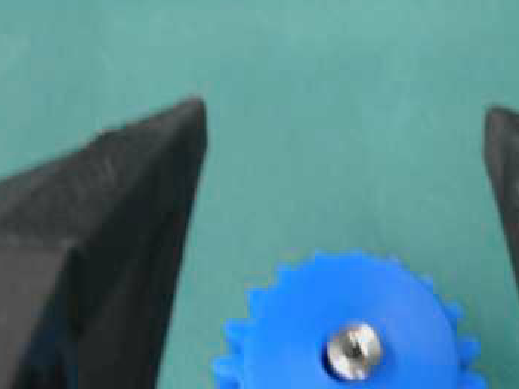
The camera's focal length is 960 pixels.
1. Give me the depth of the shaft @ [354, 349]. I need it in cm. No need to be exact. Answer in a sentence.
The estimated depth of the shaft @ [354, 349] from the camera is 21 centimetres.
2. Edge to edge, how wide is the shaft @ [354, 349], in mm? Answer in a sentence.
Measured across, the shaft @ [354, 349] comes to 13 millimetres.
